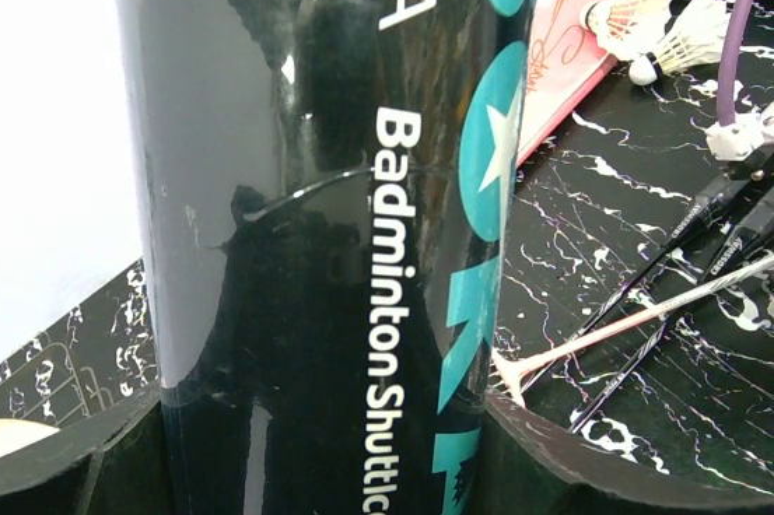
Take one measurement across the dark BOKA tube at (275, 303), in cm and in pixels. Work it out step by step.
Actual size ≈ 5.7 cm
Endpoints: (151, 303), (494, 303)
Size in pixels = 494 − 151 = 343 px
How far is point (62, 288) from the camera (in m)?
0.70
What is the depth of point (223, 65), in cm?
6.8
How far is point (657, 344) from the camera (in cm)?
38.4
